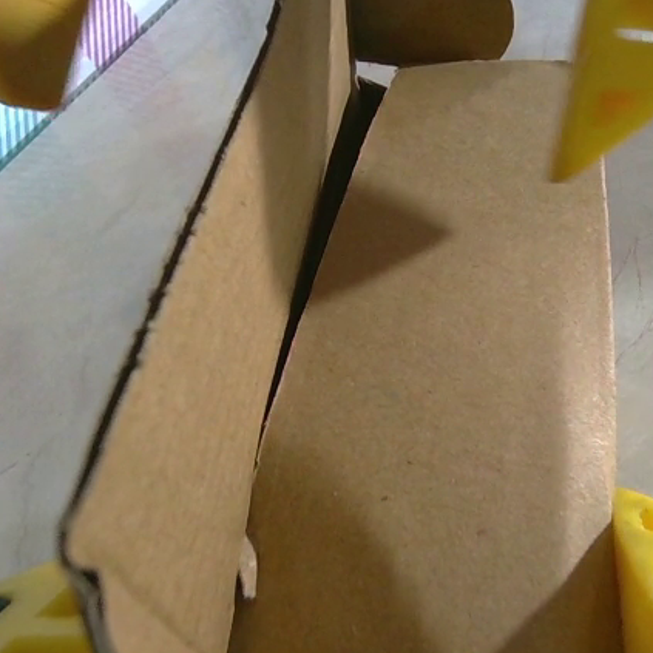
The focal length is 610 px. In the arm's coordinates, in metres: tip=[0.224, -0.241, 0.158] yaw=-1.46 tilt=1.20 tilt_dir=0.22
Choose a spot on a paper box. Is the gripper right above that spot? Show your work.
Paper box: pixel (442, 397)
Spot straight below the gripper: (422, 533)
Gap right in the picture ≈ 0.009 m
Gap up in the picture ≈ 0.010 m
Picture right, in the arm's axes = (cos(yaw), sin(yaw)) = (cos(-1.46), sin(-1.46)) = (0.111, -0.994)
Picture up, in the arm's axes = (-sin(yaw), cos(yaw)) = (0.994, 0.111)
Move = gap right × picture right + gap up × picture up = 0.009 × (0.111, -0.994) + 0.010 × (0.994, 0.111) = (0.011, -0.008) m
Goal = tip + move = (0.224, -0.241) + (0.011, -0.008) = (0.235, -0.249) m
Length of the move = √(0.011² + (-0.008)²) = 0.014 m
Lined up (within 0.02 m)? 0.014 < 0.02, so yes
